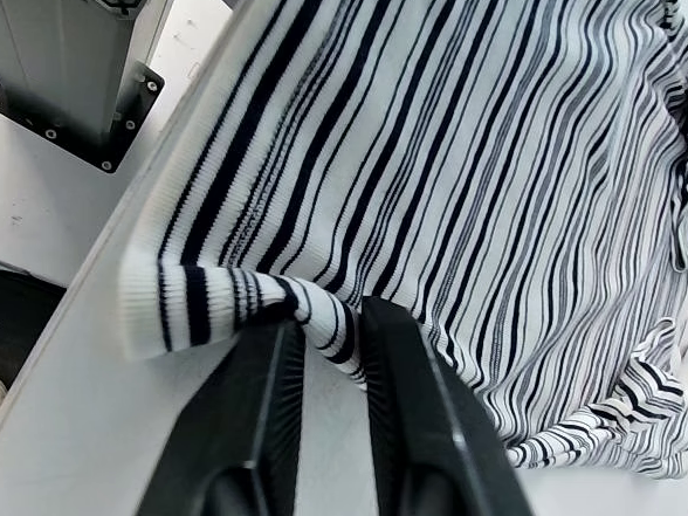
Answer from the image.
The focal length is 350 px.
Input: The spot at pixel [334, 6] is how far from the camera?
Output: 9.6 centimetres
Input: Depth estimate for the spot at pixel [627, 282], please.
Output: 22.5 centimetres
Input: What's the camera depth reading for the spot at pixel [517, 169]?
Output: 15.2 centimetres
